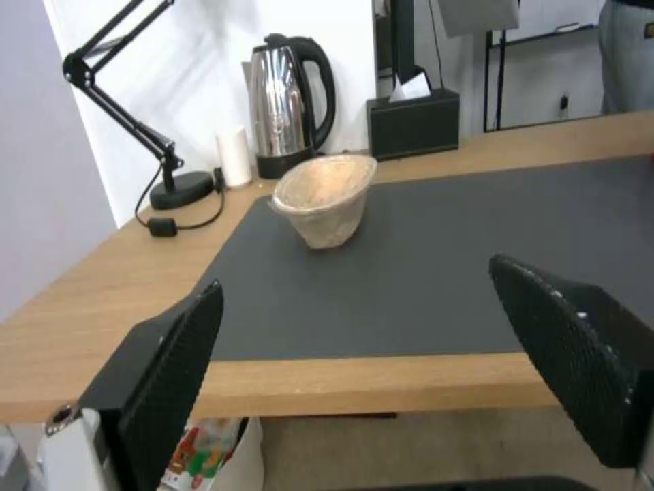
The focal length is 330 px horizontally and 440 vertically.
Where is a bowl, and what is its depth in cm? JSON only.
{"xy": [314, 185], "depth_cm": 56.0}
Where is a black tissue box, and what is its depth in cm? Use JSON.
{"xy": [414, 127], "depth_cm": 75.7}
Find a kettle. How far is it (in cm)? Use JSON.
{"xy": [289, 138], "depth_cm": 76.1}
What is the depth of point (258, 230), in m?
0.560
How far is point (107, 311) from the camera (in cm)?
42.6
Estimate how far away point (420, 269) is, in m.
0.396
